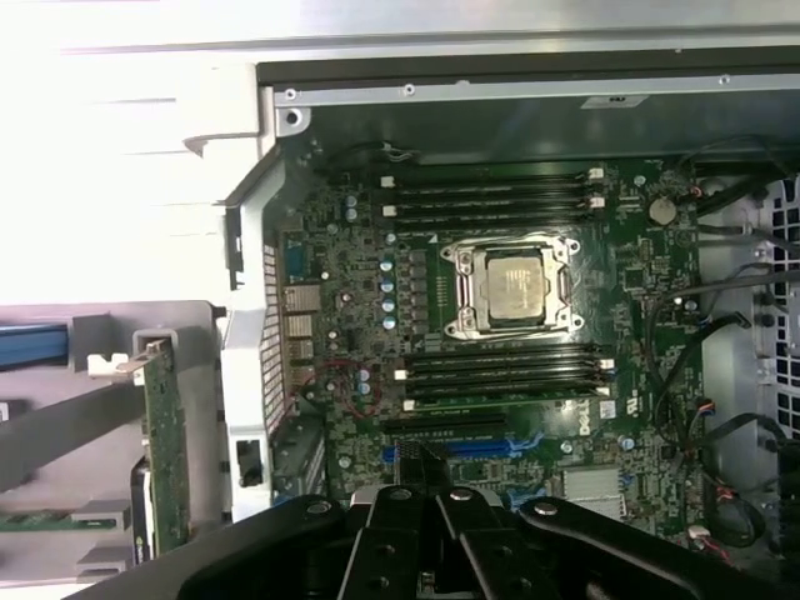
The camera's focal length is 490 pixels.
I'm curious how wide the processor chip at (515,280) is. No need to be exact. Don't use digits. Four centimetres.
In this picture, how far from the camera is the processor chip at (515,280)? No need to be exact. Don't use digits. Thirty-five centimetres.
